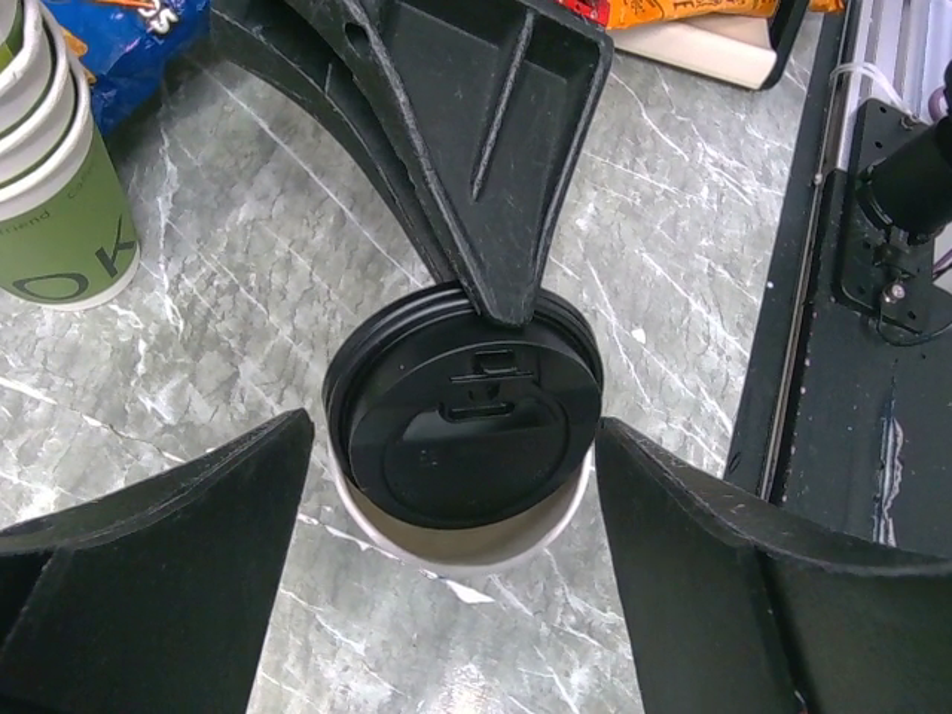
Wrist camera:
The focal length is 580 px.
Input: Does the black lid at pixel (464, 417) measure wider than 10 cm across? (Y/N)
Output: N
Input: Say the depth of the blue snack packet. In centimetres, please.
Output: 28.3
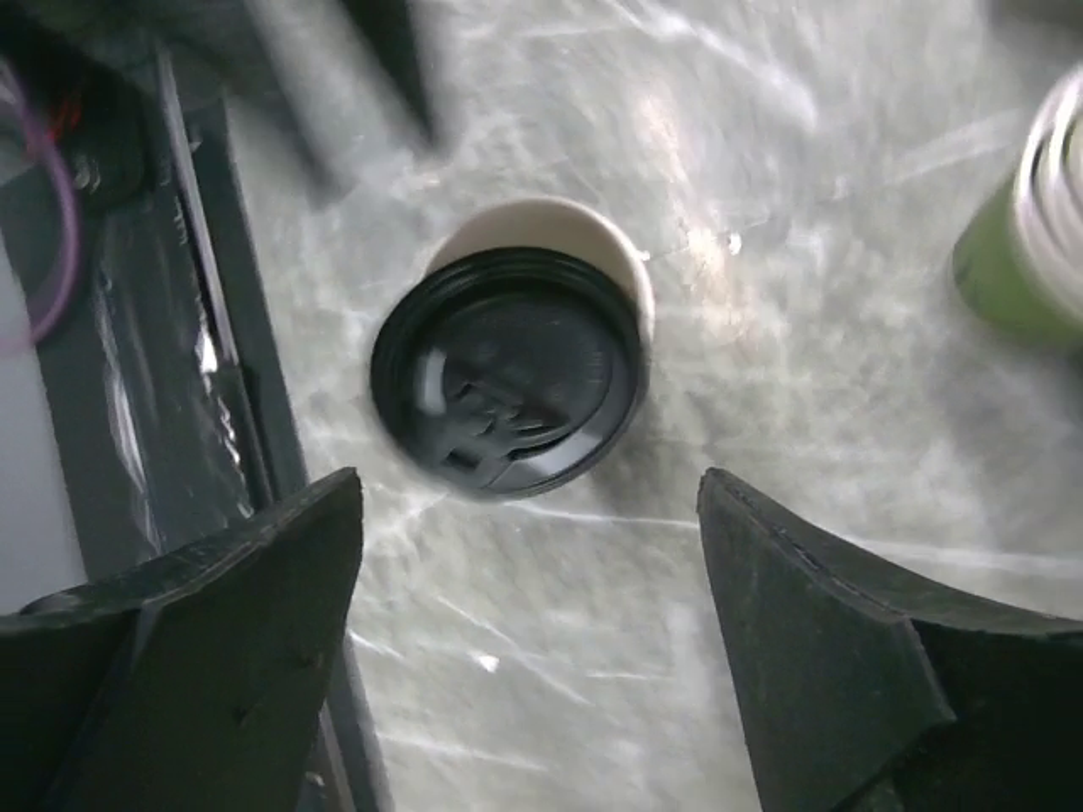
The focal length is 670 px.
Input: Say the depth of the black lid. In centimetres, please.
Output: 22.6
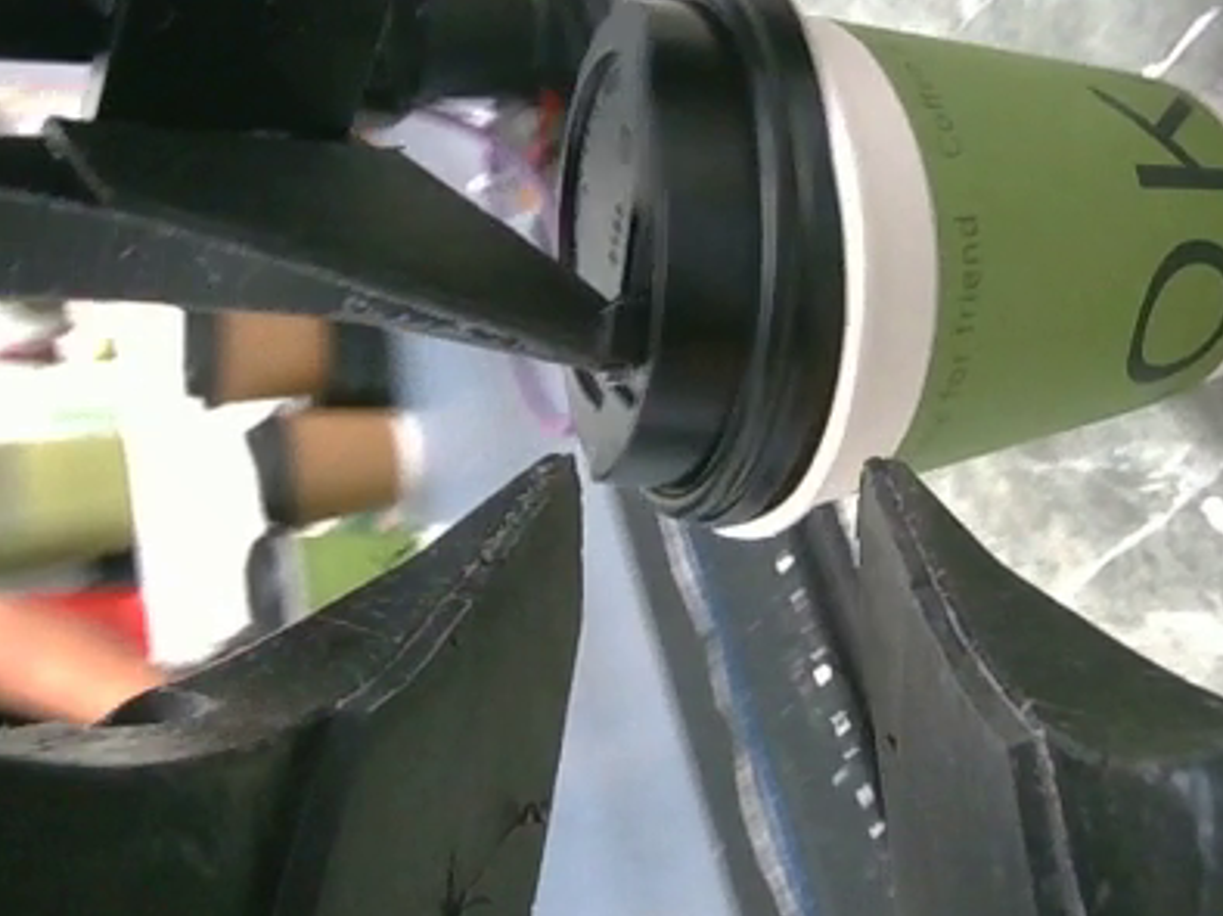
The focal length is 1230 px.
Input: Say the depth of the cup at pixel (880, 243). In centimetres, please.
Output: 16.3
